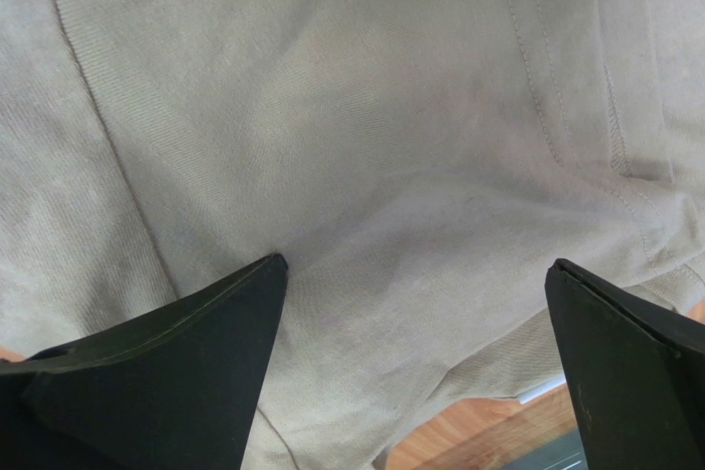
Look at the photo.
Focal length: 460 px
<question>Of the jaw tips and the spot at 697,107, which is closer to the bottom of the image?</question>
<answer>the jaw tips</answer>
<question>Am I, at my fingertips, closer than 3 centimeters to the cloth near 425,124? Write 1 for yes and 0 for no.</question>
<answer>0</answer>
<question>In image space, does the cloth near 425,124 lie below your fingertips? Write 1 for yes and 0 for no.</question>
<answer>0</answer>
